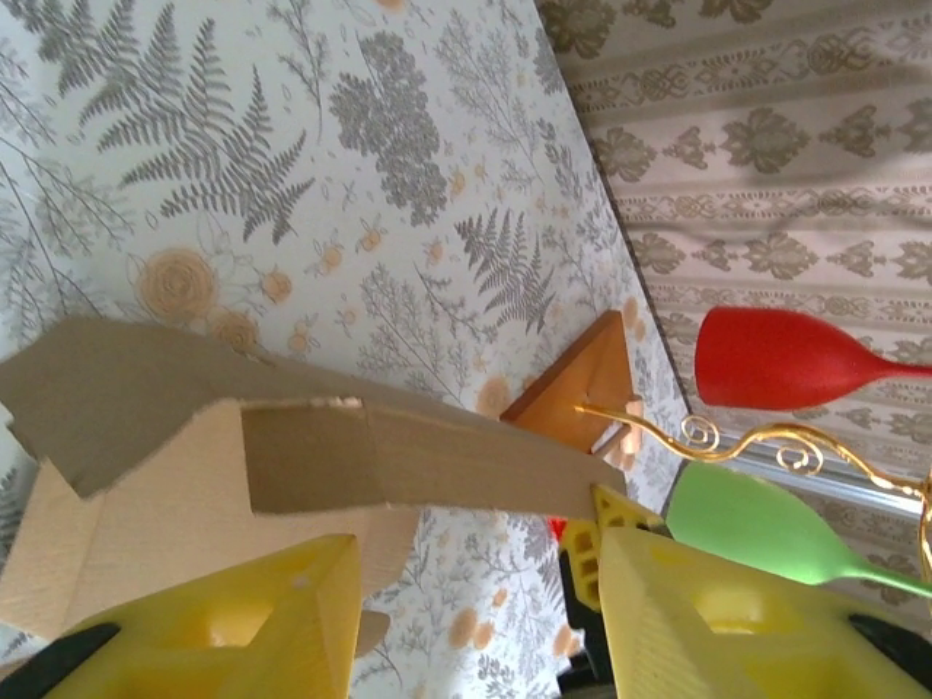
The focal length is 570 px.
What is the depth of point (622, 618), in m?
0.081
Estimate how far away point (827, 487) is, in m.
0.812
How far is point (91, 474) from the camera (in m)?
0.155
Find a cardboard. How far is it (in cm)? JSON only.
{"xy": [195, 457], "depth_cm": 31.6}
